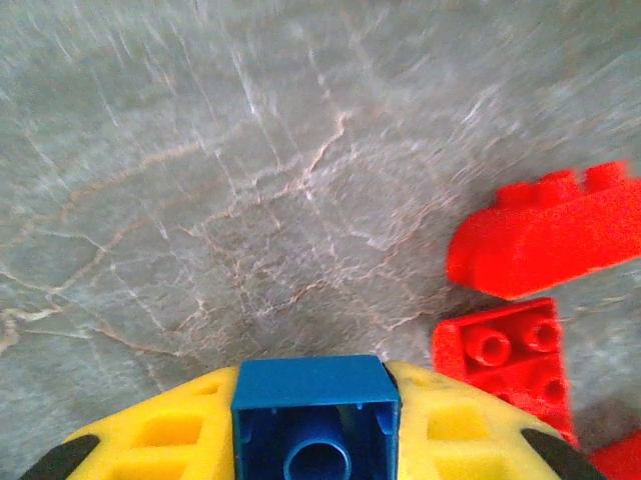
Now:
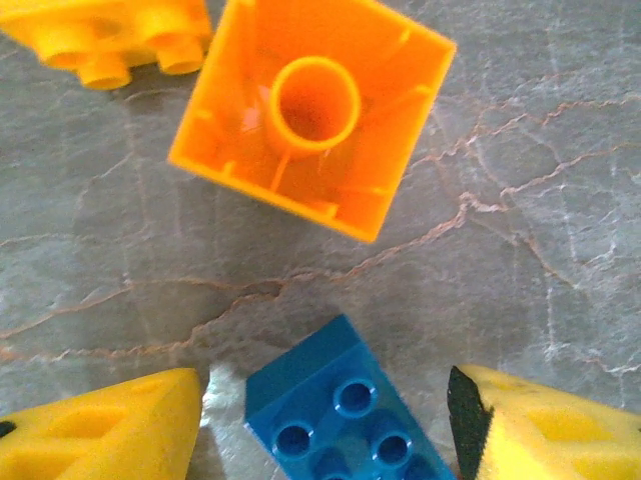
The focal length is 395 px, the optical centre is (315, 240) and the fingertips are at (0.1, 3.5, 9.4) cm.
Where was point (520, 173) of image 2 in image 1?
[60, 271]
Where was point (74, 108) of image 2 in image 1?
out of view
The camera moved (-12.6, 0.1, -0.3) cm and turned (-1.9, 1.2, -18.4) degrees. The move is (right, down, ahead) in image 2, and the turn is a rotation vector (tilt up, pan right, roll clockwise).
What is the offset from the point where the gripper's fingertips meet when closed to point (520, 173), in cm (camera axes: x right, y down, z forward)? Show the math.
Match in image 1: (60, 271)
Lens distortion: small
Without the rotation = (60, 271) rotated by (1.9, -1.2, 18.4) degrees = (53, 174)
Disparity in x = 53 - 520 = -467 px
Pixels from centre = 53 - 315 = -262 px
Depth = (focal length · move right - pixels from centre · move ahead) / disparity = (395 · (-12.6) - (-262) · (-0.3)) / (-467) = (-4977 - 78.6) / (-467) = -5055.6 / (-467) = 10.8 cm
Right of the camera = (x - centre x) · depth / focal length = (520 - 315) · 10.8 / 395 = 5.6 cm
Down from the camera = (y - centre y) · depth / focal length = (173 - 240) · 10.8 / 395 = -1.8 cm
Offset = (right, down, depth) - fingertips = (5.6, -1.8, 10.8) - (0.1, 3.5, 9.4) = (5.5, -5.3, 1.4) cm
If I closed now, would that point be between the fingertips? no
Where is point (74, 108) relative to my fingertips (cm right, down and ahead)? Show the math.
Match in image 1: out of view, so can't triangulate
Estimated depth ≈ 8.8 cm
Right of the camera = (x - centre x) · depth / focal length = (74 - 315) · 8.8 / 395 = -5.4 cm
Down from the camera = (y - centre y) · depth / focal length = (108 - 240) · 8.8 / 395 = -2.9 cm
Offset = (right, down, depth) - fingertips = (-5.4, -2.9, 8.8) - (0.1, 3.5, 9.4) = (-5.5, -6.4, -0.6) cm
If I closed now, would that point be between the fingertips? no
